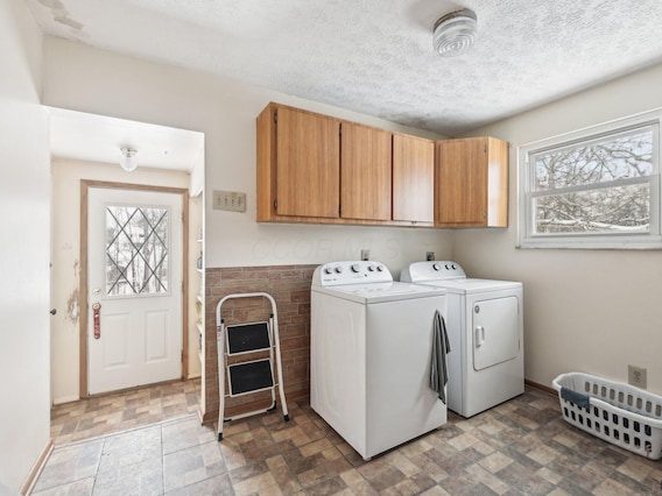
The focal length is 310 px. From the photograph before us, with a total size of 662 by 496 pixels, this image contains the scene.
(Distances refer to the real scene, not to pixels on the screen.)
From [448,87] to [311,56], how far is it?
116cm

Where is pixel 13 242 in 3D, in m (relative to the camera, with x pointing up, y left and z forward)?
(0.02, 1.49, 1.42)

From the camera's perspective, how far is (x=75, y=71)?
1891 mm

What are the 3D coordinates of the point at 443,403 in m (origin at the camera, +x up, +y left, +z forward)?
(-1.11, -0.80, 2.21)

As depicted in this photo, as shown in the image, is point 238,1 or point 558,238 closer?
point 238,1

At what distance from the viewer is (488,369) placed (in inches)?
98.9

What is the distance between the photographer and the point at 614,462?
1895mm

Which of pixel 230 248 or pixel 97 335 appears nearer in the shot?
pixel 230 248

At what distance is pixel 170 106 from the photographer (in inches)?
85.3

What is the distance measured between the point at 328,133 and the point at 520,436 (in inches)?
101

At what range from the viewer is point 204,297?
2286 millimetres

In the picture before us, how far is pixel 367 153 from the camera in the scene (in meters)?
2.55

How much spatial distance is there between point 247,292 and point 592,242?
2.80 metres

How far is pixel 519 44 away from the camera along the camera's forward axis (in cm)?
195

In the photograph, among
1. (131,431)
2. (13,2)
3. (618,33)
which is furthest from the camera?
(131,431)

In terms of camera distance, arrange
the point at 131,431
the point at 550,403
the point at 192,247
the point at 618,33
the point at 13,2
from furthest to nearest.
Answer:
1. the point at 192,247
2. the point at 550,403
3. the point at 131,431
4. the point at 618,33
5. the point at 13,2

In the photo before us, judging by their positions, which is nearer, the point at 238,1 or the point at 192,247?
the point at 238,1

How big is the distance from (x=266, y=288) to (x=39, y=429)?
157cm

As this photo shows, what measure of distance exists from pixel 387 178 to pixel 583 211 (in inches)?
65.2

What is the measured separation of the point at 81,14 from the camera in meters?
1.66

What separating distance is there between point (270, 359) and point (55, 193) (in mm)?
2442

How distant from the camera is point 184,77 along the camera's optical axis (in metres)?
2.22

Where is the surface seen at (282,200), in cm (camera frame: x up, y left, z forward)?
(34, 35, 221)
